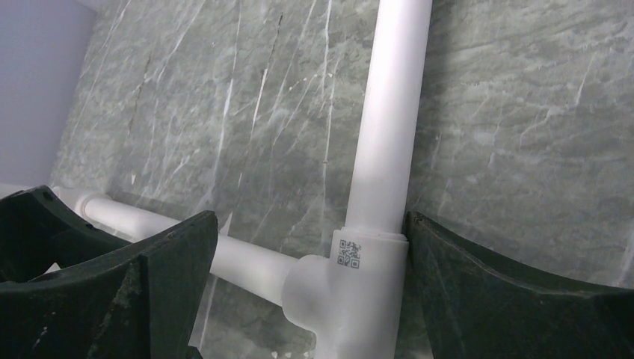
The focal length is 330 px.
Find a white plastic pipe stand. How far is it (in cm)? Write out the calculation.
Pixel: (342, 291)
Edge pixels: (283, 287), (401, 301)
Apparent size = √((401 − 283)² + (301 − 287)²) = 119 px
True size ≈ 5.2 cm
Depth = focal length × true size / apparent size = 330 × 5.2 / 119 = 14.4 cm
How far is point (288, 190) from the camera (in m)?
0.206
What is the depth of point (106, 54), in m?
0.490
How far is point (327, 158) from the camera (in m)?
0.192
